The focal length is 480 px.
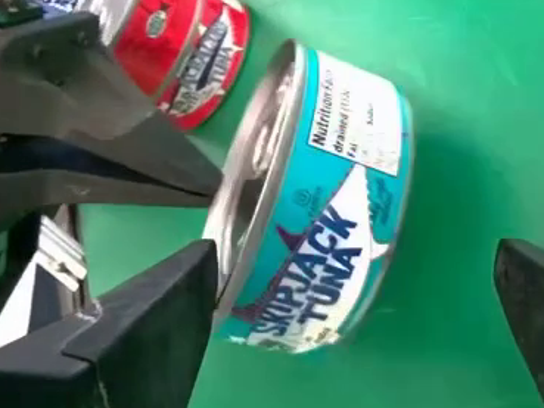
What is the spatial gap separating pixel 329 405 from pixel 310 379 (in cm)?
1.2

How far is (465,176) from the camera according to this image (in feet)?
0.444

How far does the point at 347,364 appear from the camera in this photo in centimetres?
15.3

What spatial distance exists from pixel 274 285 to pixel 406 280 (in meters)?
0.047

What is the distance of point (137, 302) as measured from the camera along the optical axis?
77 mm

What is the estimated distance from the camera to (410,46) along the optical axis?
6.56 inches

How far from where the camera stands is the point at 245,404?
0.616 ft

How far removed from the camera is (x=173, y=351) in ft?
0.270

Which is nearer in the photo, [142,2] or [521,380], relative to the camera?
[521,380]

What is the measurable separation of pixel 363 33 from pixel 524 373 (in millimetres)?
136

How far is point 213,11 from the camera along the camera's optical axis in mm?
235

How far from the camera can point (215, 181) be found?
17.8cm

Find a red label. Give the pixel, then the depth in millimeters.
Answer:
[171, 30], 224 millimeters

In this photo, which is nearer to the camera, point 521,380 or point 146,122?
point 521,380

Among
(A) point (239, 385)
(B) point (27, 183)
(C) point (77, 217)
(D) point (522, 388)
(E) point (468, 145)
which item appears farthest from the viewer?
(C) point (77, 217)

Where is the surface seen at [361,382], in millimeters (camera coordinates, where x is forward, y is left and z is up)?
(147, -28, -55)

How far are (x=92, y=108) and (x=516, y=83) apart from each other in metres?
0.133

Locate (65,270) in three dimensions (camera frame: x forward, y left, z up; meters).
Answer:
(0.344, 0.139, -0.045)
